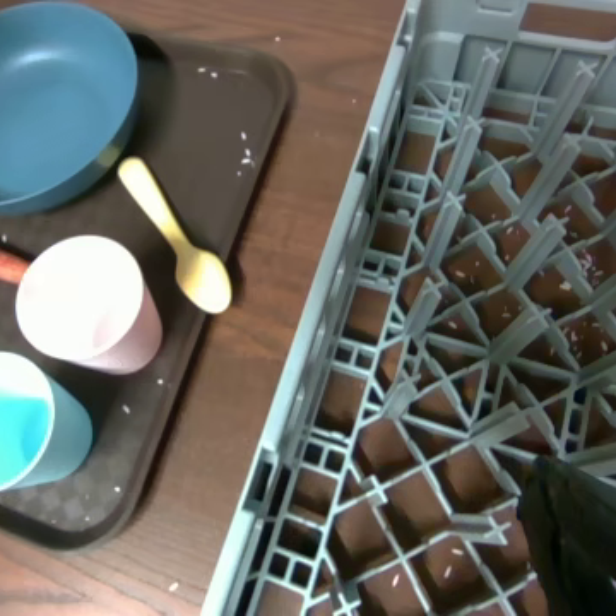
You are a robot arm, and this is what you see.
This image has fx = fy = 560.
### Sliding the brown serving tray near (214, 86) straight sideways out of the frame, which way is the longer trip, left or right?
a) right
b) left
a)

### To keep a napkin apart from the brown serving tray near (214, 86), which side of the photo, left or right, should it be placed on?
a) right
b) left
a)

